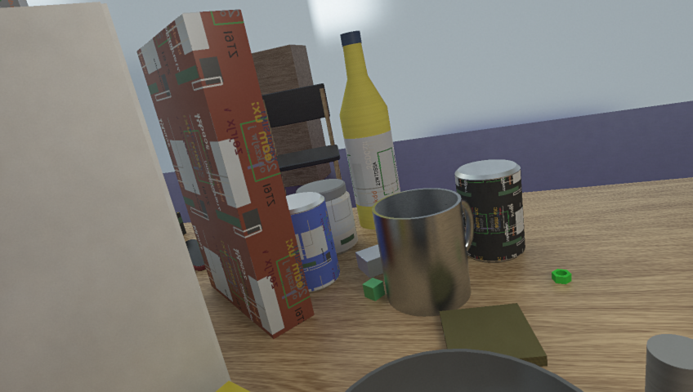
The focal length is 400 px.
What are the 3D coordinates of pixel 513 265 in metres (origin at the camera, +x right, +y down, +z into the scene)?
(0.193, 0.081, 0.461)

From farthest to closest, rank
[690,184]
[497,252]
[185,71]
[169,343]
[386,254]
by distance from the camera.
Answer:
[690,184] → [497,252] → [386,254] → [185,71] → [169,343]

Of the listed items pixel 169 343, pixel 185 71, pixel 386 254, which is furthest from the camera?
pixel 386 254

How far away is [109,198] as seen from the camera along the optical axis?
260 mm

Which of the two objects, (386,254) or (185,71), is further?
(386,254)

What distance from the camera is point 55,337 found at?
255 millimetres

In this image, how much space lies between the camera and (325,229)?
1.571 feet

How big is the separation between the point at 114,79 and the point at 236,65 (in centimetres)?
12.0

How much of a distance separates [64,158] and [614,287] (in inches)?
18.53

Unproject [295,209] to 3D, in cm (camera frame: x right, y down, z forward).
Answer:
(-5.8, 1.5, 45.5)

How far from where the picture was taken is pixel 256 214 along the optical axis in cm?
38.2

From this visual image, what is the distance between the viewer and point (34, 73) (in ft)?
0.756

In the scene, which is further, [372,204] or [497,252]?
[372,204]

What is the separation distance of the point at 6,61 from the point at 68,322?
0.161 meters

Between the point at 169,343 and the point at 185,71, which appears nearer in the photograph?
the point at 169,343

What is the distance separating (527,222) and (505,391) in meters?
0.349

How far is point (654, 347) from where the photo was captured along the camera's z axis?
21.5 cm

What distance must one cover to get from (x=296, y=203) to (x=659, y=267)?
0.390 metres

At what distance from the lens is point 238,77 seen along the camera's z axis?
35.5 centimetres

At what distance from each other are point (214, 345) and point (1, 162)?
0.187m

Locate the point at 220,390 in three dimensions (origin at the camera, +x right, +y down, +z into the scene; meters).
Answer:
(-0.094, 0.145, 0.296)

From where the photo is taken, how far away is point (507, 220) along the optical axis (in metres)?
0.454

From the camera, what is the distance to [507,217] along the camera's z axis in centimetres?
45.3
